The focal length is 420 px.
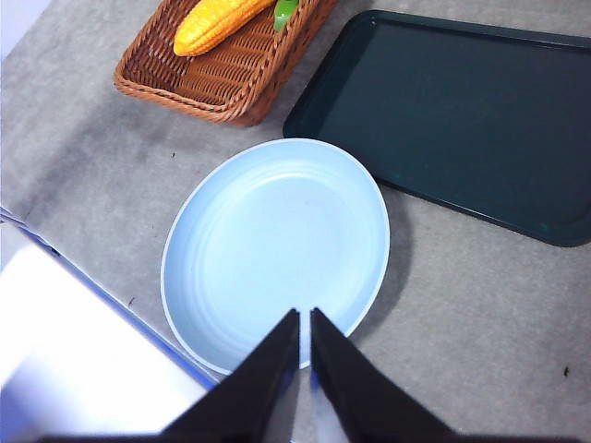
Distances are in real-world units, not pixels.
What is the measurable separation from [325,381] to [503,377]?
0.21 m

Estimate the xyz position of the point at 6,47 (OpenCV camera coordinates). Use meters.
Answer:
(-0.523, -0.305, 0.730)

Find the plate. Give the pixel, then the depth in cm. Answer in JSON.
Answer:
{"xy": [277, 244], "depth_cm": 35.4}

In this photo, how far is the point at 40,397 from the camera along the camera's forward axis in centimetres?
37.6

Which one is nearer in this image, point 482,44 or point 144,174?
point 482,44

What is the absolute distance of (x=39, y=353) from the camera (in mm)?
398

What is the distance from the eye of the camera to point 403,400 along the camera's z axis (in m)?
0.07

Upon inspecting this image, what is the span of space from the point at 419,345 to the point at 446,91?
205 mm

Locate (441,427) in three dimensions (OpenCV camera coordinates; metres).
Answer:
(0.022, 0.033, 0.066)

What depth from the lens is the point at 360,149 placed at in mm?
359

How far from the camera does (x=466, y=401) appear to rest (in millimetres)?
257

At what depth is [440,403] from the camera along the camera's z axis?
0.26 meters

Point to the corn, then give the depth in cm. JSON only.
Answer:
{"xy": [222, 20], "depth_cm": 44.8}

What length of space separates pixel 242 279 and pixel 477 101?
240 millimetres

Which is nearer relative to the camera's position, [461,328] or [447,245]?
[461,328]

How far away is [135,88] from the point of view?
1.356 feet

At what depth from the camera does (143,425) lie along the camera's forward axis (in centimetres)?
32.8

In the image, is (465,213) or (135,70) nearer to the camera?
(465,213)

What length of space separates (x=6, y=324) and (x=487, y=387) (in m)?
0.46
